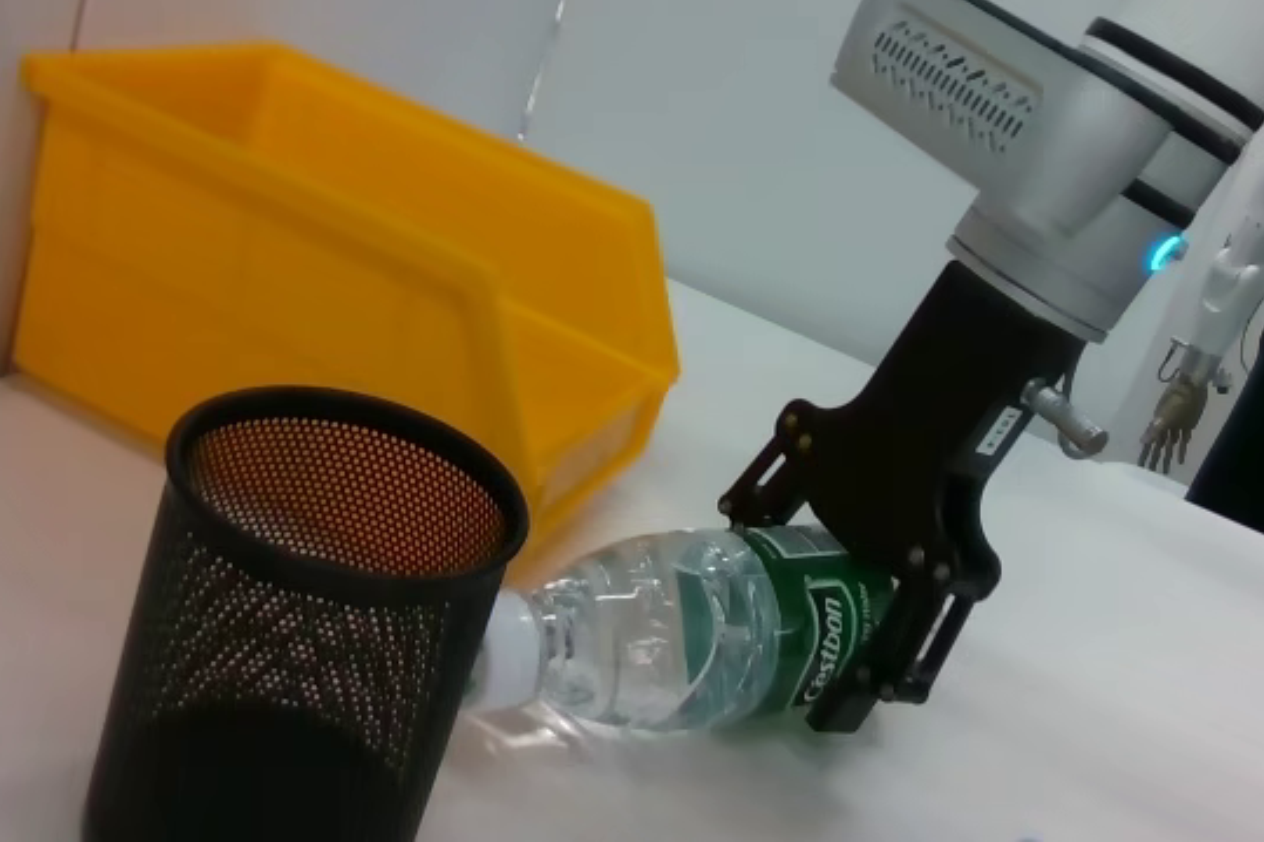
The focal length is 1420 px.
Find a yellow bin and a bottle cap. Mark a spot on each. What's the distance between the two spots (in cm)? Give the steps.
Yellow bin: pixel (254, 219), depth: about 46.3 cm
Bottle cap: pixel (510, 667), depth: about 37.8 cm
Offset across the image: about 15.2 cm
Depth offset = 46.3 - 37.8 = 8.5 cm
Total distance = sqrt(offset across the image^2 + depth offset^2) = sqrt(15.2^2 + 8.5^2) = 17.4 cm
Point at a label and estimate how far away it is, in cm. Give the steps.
Pixel: (833, 596)
Edges: (815, 526), (829, 683)
Apparent span = sqrt((829 - 815)^2 + (683 - 526)^2) = 158 px
Actual span: about 4.9 cm
Depth = focal length * actual span / apparent span = 1420 * 4.9 / 158 = 44.0 cm
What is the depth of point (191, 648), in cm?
30.8
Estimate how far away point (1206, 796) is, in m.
0.519
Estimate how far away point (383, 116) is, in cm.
58.7
